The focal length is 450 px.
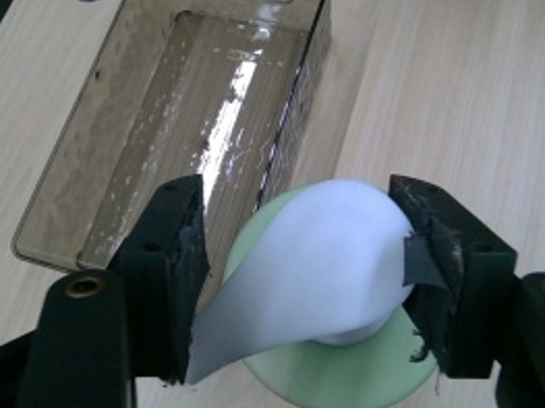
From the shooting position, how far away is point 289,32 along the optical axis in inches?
15.60

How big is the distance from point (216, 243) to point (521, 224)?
224 mm

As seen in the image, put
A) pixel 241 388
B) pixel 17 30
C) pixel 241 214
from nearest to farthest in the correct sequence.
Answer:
pixel 241 388, pixel 241 214, pixel 17 30

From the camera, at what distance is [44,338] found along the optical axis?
0.059 metres

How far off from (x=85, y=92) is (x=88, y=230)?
0.116m

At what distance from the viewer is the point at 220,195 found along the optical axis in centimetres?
36.4

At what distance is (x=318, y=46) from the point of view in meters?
0.333

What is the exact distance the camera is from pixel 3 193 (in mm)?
397

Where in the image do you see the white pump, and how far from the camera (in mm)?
(318, 259), 91 mm

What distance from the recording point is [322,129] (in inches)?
14.48

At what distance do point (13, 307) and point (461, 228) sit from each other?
0.384 metres

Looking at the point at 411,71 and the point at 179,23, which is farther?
the point at 179,23

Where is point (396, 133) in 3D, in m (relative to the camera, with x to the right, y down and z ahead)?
(0.098, -0.056, 0.357)

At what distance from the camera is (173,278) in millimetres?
78

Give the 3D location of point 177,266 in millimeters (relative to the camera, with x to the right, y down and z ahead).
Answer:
(-17, 11, 80)

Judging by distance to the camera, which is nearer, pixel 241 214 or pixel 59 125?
pixel 241 214

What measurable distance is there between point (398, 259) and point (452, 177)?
0.902 feet

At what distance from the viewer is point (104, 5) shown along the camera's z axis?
43.9cm
